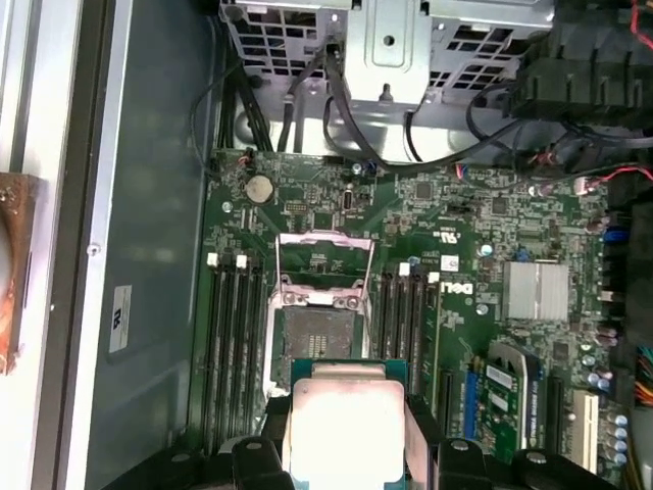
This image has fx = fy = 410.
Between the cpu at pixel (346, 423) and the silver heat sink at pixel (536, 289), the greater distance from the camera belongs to the silver heat sink.
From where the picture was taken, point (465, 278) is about 11.9 inches away.
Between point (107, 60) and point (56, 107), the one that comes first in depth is point (107, 60).
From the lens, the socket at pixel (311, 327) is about 11.6 inches away.
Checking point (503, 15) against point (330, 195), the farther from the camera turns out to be point (330, 195).
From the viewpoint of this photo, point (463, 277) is 11.9 inches away.
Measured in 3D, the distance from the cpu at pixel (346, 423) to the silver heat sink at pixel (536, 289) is 8.2 inches.
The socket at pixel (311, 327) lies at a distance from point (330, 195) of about 3.9 inches.
